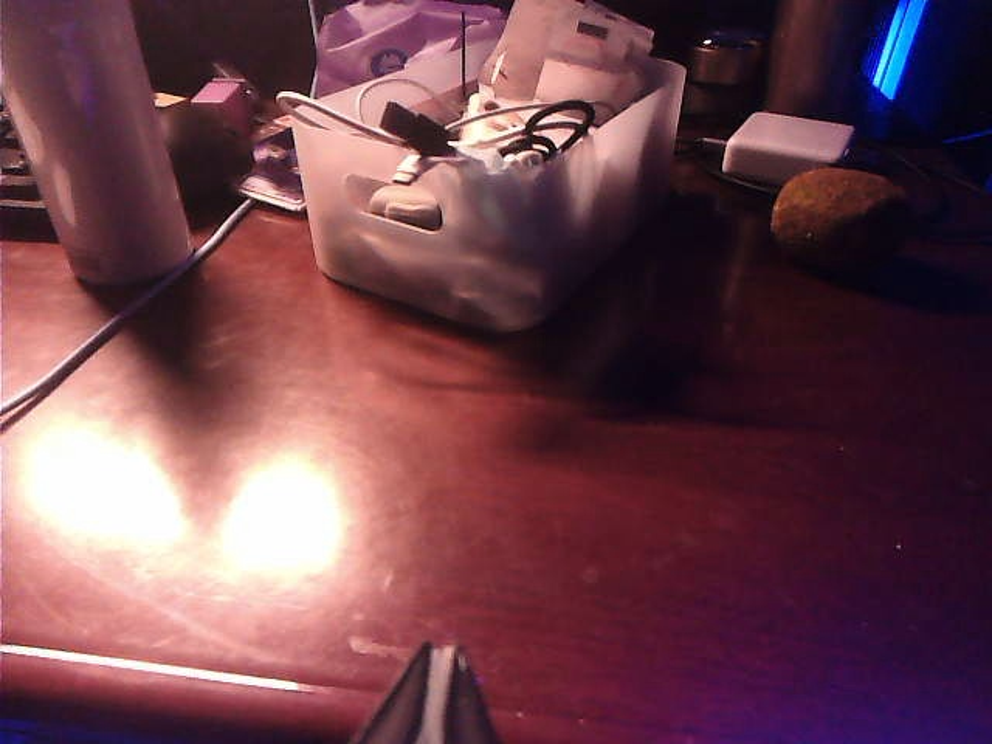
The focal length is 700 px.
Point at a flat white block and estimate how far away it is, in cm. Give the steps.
Location: (789, 148)
Edges: (725, 144), (839, 161)
Span in pixels = √((839 - 725)² + (161 - 144)²) = 115 px
Real span ≈ 7.6 cm
Distance = focal length · real span / span in pixels = 700 · 7.6 / 115 = 46.3 cm
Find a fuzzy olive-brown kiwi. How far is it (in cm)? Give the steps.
Location: (837, 217)
Edges: (840, 168), (840, 273)
Span in pixels = 273 - 168 = 105 px
Real span ≈ 5.8 cm
Distance = focal length · real span / span in pixels = 700 · 5.8 / 105 = 38.7 cm
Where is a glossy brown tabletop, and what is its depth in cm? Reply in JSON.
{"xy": [620, 513], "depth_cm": 26.1}
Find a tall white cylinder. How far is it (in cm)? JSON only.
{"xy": [93, 140], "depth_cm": 34.5}
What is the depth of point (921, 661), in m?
0.215
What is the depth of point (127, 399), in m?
0.313
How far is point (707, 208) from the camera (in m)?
0.476
